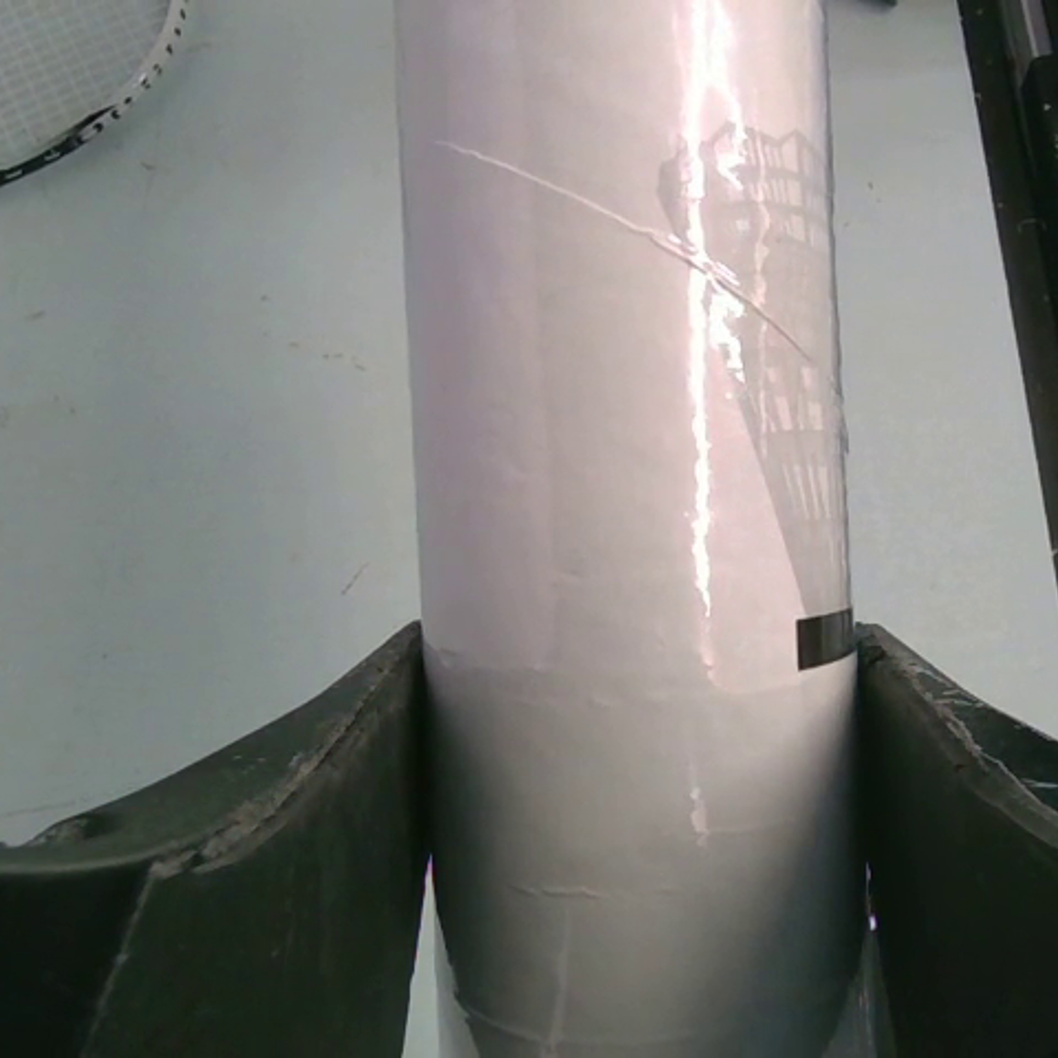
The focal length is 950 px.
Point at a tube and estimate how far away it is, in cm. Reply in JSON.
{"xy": [640, 662], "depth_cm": 10.6}
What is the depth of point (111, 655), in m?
0.363
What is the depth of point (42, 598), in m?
0.371
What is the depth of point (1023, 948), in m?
0.077
